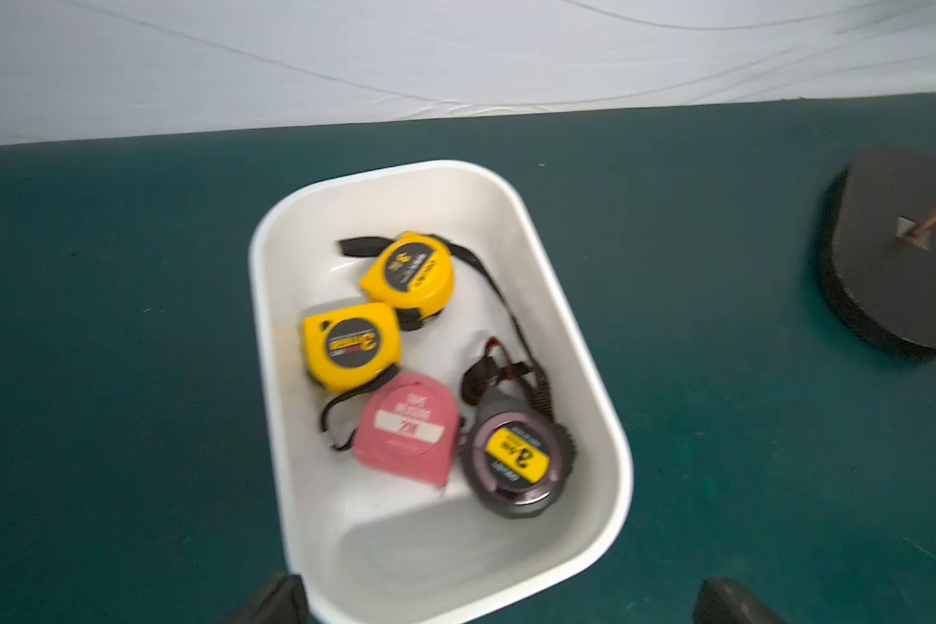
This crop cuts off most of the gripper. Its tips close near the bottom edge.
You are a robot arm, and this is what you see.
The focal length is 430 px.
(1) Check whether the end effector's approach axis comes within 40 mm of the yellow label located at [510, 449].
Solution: Nope.
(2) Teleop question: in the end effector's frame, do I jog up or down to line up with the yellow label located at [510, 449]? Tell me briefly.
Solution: Shift down.
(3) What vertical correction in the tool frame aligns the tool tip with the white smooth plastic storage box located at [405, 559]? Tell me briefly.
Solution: Move the gripper 114 mm down.
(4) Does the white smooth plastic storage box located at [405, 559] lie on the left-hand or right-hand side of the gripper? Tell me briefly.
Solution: Left, judging by the image.
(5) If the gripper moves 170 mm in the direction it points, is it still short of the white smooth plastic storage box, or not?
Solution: Nope.
